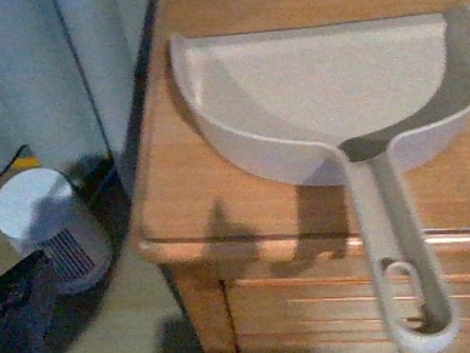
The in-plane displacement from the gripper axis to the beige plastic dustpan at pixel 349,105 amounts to 8 centimeters right and 11 centimeters down.
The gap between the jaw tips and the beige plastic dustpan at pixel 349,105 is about 33 centimeters.
